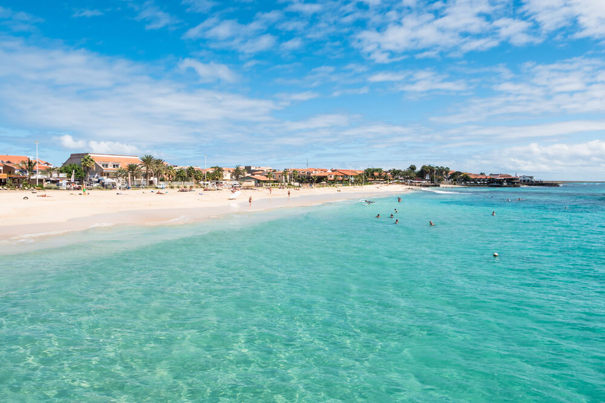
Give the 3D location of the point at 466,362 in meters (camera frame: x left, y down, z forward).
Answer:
(-4.06, 4.00, 8.30)

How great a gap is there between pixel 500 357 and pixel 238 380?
656 centimetres

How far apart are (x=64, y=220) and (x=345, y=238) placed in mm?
25668

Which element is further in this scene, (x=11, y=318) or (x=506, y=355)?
(x=11, y=318)

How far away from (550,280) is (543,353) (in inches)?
334

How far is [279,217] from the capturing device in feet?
128

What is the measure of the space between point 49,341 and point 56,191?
2724 inches

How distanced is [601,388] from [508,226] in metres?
30.6

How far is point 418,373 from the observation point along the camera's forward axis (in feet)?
25.8

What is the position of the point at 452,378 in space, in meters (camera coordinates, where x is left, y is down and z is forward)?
(-3.44, 4.07, 7.68)

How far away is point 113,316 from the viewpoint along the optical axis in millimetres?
10555

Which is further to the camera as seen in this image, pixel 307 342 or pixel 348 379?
pixel 307 342

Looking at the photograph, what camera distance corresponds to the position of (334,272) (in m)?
16.0

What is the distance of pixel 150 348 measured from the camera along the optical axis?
864cm

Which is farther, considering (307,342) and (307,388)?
(307,342)

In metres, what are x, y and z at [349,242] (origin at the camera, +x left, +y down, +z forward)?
(-3.37, 2.96, 24.08)

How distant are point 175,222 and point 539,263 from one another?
29.3 meters

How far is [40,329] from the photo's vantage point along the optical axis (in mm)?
9594

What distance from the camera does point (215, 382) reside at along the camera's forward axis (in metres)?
7.37

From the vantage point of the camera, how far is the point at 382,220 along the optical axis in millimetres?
38250

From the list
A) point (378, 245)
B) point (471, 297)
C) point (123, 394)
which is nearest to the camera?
point (123, 394)

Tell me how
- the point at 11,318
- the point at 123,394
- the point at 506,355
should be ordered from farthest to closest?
1. the point at 11,318
2. the point at 506,355
3. the point at 123,394

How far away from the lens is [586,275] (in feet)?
53.8
